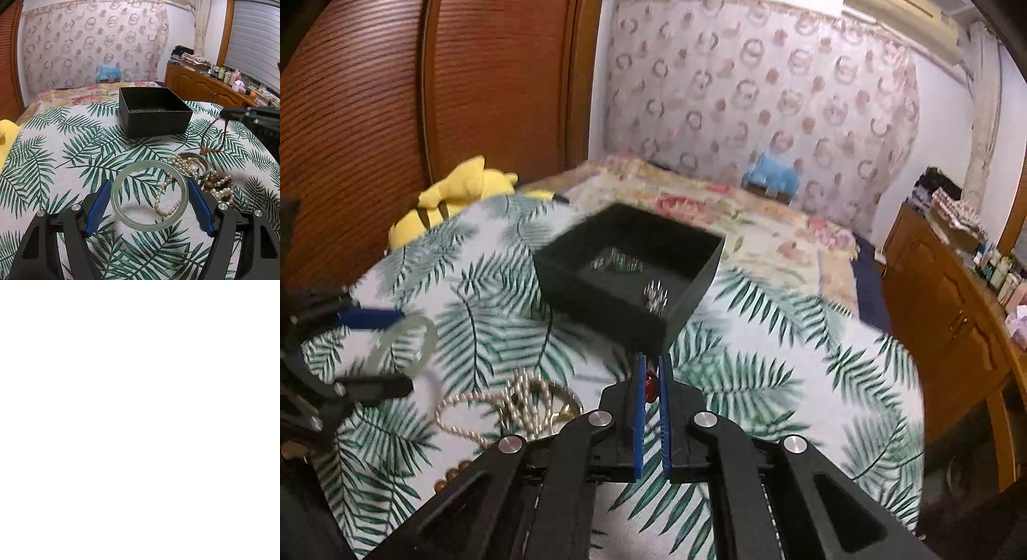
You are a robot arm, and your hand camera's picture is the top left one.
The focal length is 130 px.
Between the point at [136, 204] and the leaf-print table at pixel [63, 150], how far is it? Round it.
6 in
how far away is the black box at pixel [153, 112] from the camera in this shot
Round it.
9 in
In this picture, how far from the camera is the leaf-print table at pixel [63, 150]? Round it.
8 in
What's the depth to the point at [102, 208]? Round it.
3 in
what depth is the point at [136, 204] at
Round it.
6 in
